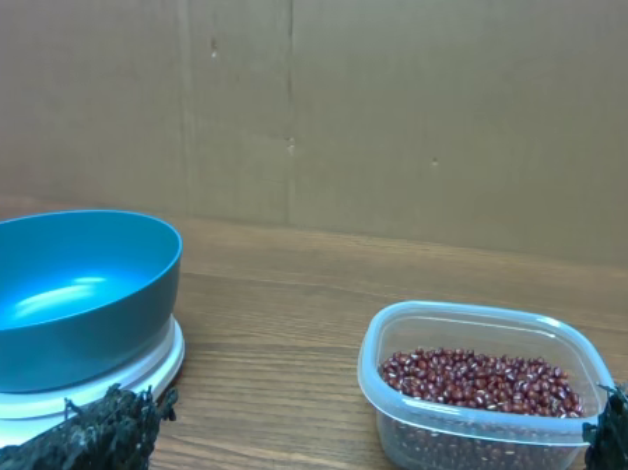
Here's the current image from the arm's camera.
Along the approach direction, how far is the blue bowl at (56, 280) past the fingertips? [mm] 256
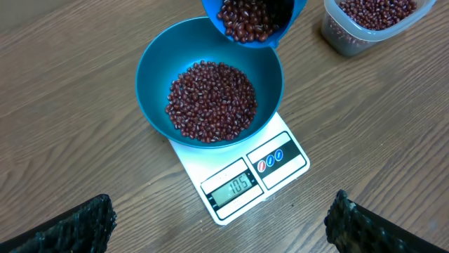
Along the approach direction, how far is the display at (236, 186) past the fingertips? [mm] 168
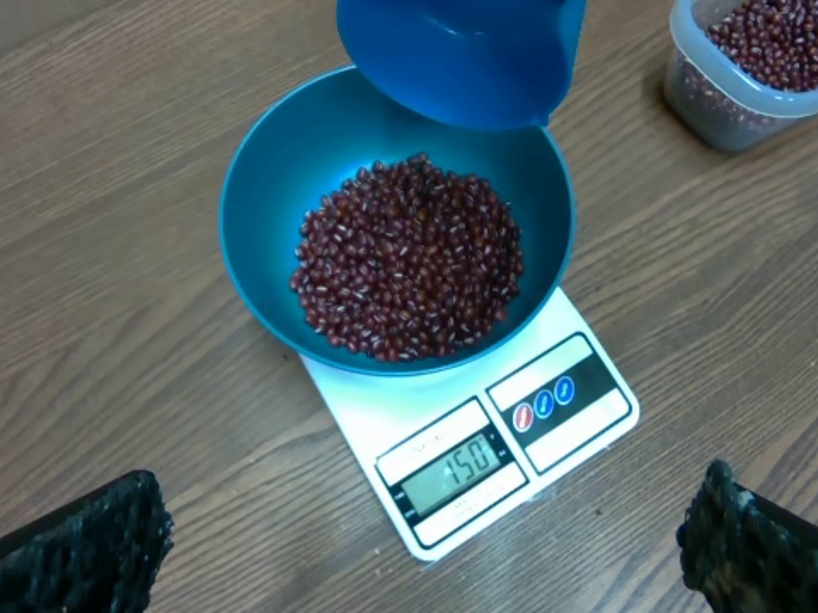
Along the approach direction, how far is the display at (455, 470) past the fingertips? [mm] 163
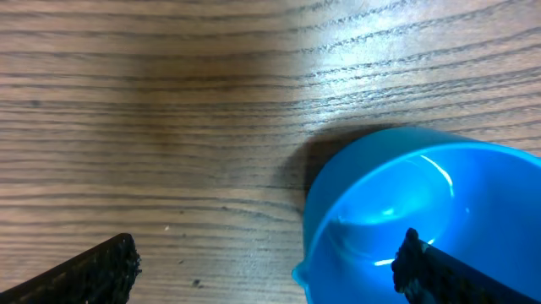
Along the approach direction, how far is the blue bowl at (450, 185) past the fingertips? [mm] 37
